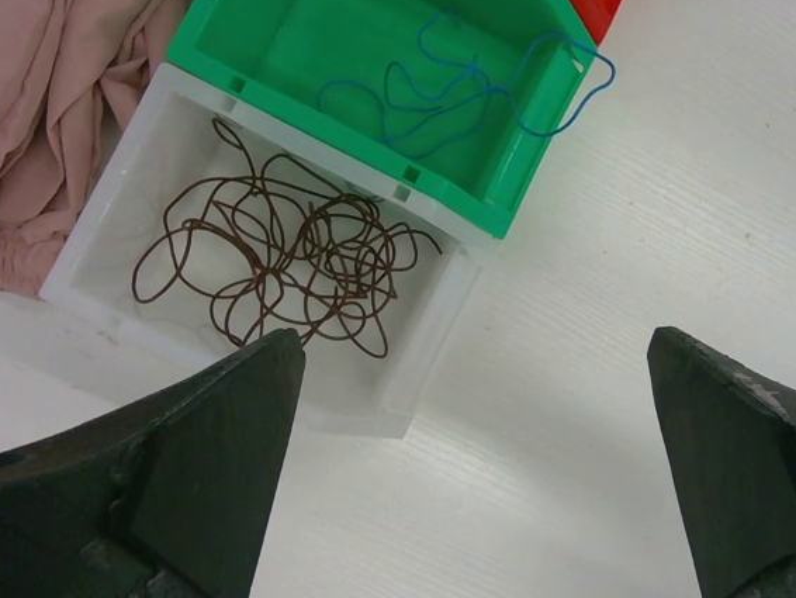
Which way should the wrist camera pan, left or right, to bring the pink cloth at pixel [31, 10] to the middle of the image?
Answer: left
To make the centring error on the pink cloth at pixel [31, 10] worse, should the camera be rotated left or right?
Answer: right
